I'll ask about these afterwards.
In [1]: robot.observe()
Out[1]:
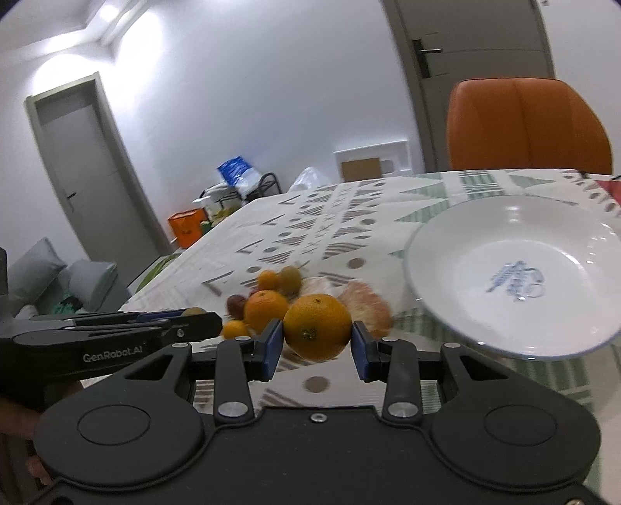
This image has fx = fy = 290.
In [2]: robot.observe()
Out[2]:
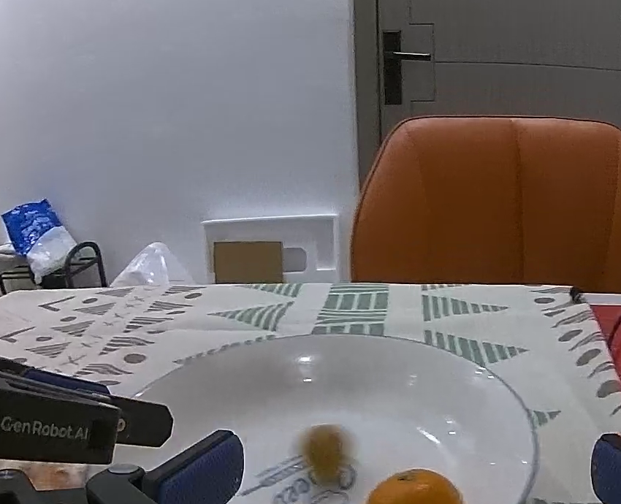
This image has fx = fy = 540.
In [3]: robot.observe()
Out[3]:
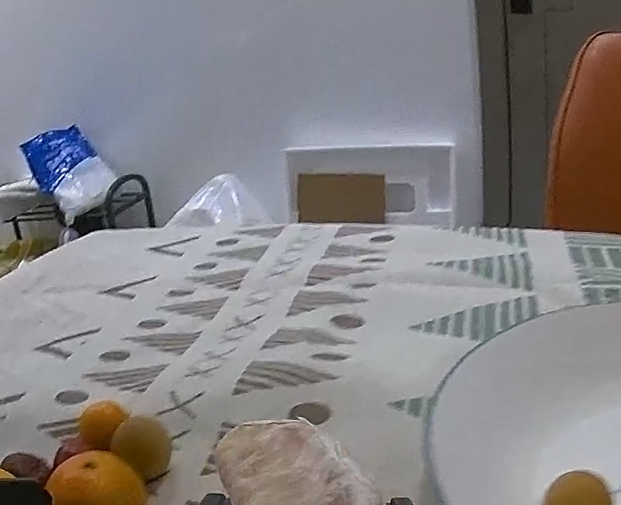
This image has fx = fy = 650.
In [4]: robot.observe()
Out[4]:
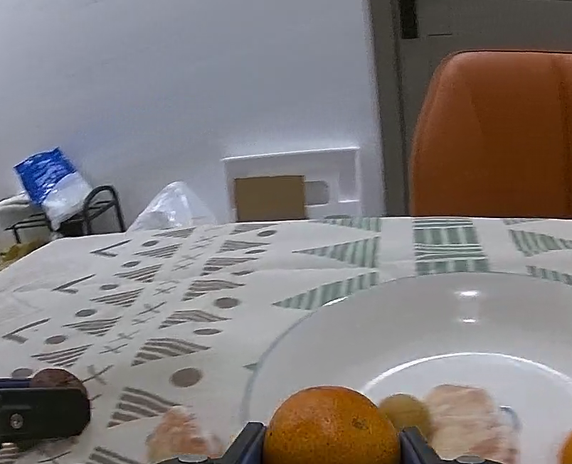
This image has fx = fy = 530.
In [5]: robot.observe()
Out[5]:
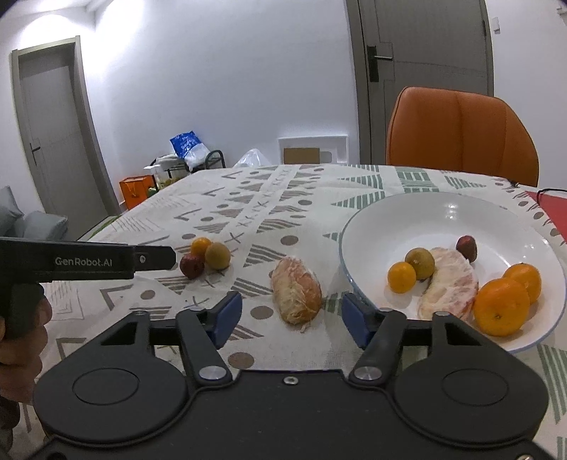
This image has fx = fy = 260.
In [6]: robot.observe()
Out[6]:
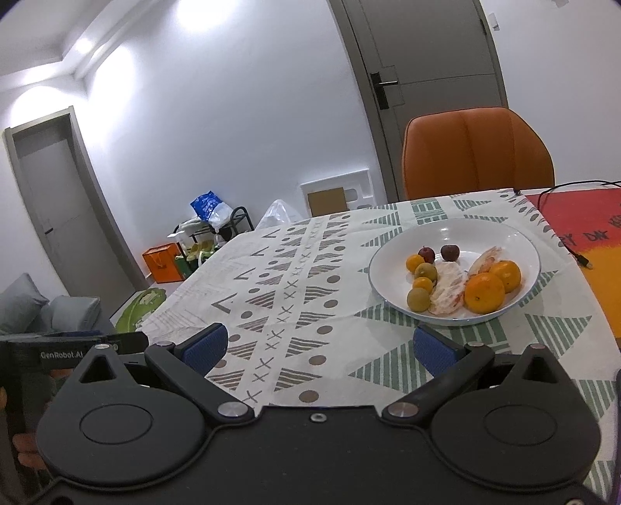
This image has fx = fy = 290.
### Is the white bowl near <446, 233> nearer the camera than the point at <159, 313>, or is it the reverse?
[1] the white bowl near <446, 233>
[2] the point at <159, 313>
[1] the white bowl near <446, 233>

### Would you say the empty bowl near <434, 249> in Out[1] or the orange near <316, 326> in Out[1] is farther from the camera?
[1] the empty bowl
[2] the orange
[1] the empty bowl

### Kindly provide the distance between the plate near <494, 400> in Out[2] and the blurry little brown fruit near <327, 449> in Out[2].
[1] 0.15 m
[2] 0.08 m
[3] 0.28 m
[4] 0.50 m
[2] 0.08 m

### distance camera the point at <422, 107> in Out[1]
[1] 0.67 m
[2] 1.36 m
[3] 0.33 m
[2] 1.36 m

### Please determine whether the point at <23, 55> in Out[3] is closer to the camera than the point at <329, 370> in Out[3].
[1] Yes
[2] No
[2] No

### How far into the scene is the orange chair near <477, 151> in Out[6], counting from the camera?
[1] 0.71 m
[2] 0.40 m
[1] 0.71 m

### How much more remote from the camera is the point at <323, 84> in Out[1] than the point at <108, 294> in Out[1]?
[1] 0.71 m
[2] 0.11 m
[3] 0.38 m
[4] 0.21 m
[4] 0.21 m

